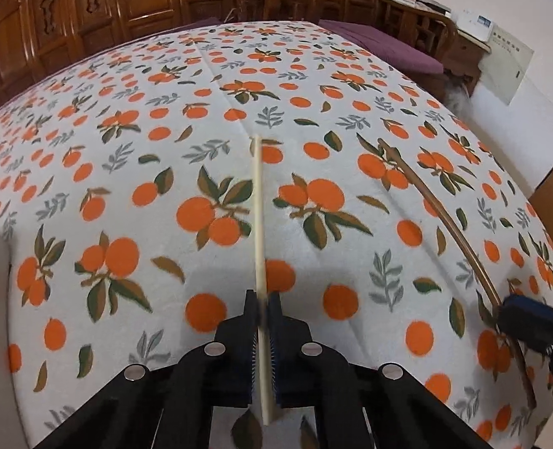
The scene depth at the spot at 231,108 is 225 mm.
Relative to the camera, the spot at 265,361 sits at a depth of 111 mm.
Going straight from the spot at 260,56 to the spot at 193,184 covers 257 mm.
